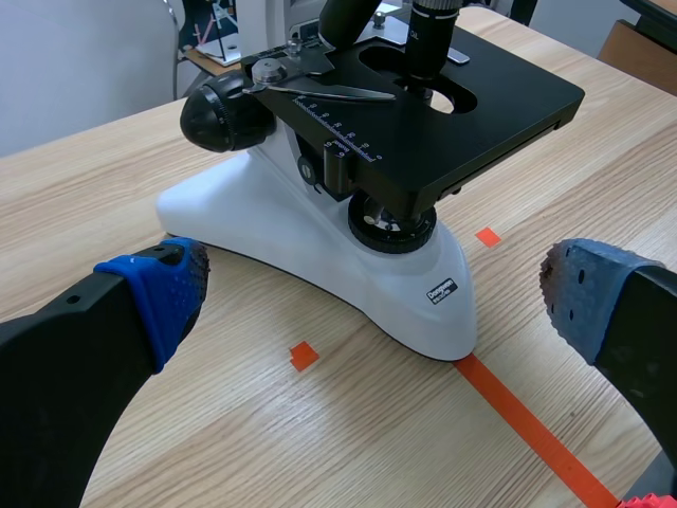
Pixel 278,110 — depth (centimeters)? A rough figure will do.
I'd estimate 22 cm.
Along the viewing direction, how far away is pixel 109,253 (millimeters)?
I'd estimate 377 mm.
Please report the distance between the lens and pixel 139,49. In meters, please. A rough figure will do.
Around 1.29 m.
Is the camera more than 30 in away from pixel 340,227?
No
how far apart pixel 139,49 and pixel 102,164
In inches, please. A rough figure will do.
That's roughly 42 in.
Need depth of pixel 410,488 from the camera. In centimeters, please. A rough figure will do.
Roughly 27 cm from the viewpoint.
